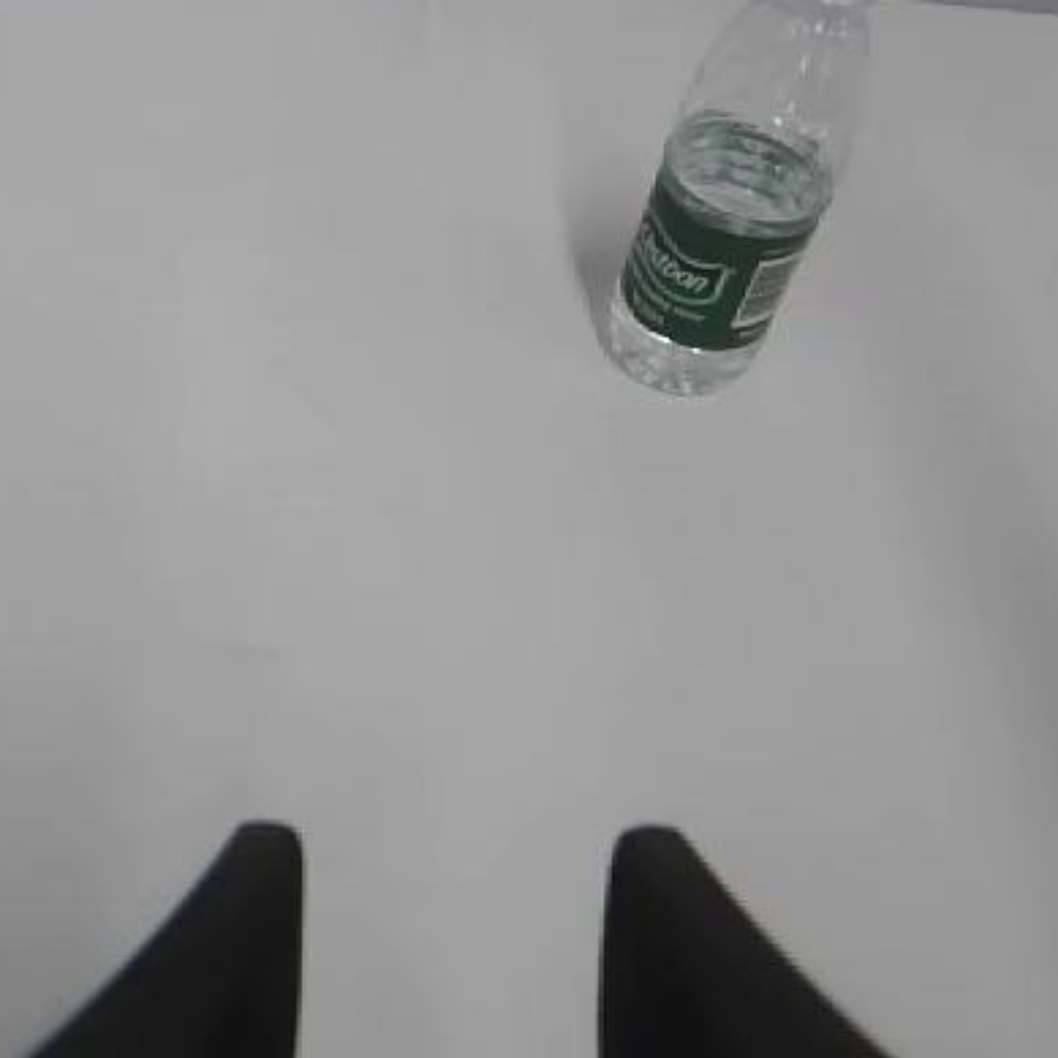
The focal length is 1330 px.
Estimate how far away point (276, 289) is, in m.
0.50
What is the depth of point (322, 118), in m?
0.57
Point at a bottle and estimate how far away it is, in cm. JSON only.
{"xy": [754, 156], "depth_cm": 42.2}
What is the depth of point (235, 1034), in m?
0.09
